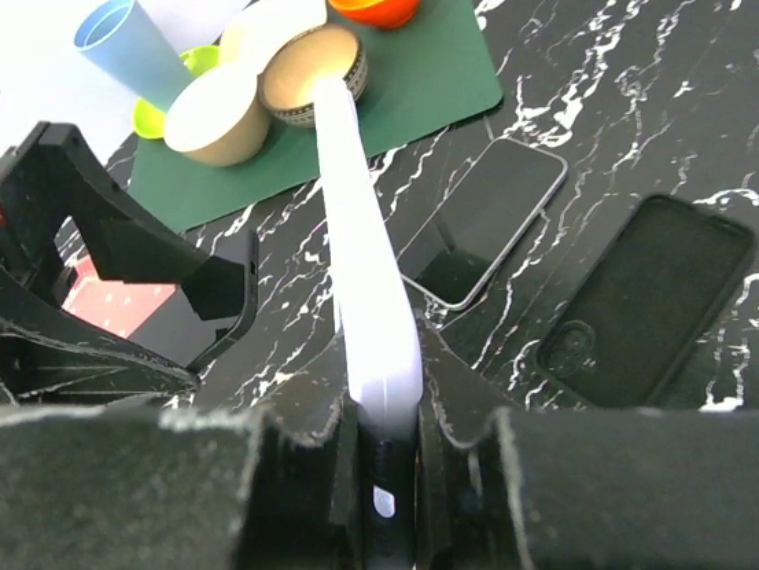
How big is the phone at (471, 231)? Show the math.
Physical size ≈ 14.5 cm
Edges: (424, 292), (534, 150)
Size in the image = √((534 − 424)² + (292 − 150)²) = 180 px
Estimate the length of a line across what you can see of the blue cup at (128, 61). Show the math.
Physical size ≈ 7.4 cm
Edges: (112, 78), (158, 32)
Size in the image = √((158 − 112)² + (78 − 32)²) = 65 px
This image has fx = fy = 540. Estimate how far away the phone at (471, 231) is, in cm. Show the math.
Depth = focal length × physical size ÷ size in the image = 540 × 14.5 ÷ 180 = 43.5 cm
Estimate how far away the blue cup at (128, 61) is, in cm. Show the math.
Depth = focal length × physical size ÷ size in the image = 540 × 7.4 ÷ 65 = 61.5 cm
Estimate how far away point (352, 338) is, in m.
0.089
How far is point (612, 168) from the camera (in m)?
0.402
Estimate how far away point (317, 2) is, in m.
0.621
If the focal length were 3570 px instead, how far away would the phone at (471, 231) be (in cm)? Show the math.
Depth = focal length × physical size ÷ size in the image = 3570 × 14.5 ÷ 180 = 287.6 cm
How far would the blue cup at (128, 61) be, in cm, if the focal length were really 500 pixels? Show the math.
Depth = focal length × physical size ÷ size in the image = 500 × 7.4 ÷ 65 = 56.9 cm
